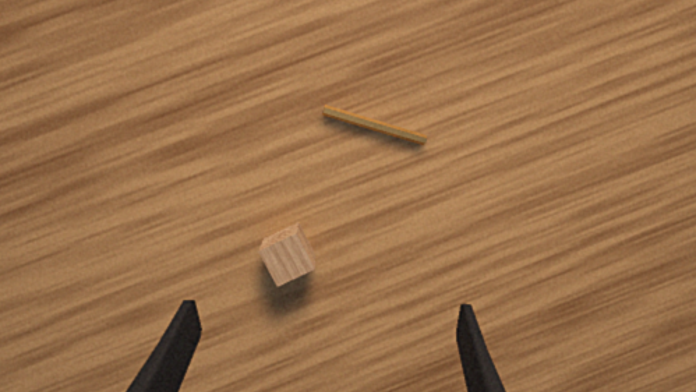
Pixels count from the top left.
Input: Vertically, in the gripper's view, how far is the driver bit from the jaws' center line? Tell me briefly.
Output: A correction of 11 millimetres up.
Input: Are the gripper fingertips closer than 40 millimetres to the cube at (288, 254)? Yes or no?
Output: no
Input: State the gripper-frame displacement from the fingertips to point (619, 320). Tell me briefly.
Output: Looks like 169 millimetres to the right, 109 millimetres down and 101 millimetres forward.
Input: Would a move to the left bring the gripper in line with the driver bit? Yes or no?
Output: no
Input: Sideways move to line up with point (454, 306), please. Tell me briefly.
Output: It's 64 millimetres to the right.
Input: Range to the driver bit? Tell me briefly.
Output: Approximately 231 millimetres.
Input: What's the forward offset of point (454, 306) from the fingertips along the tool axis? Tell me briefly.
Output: About 96 millimetres.
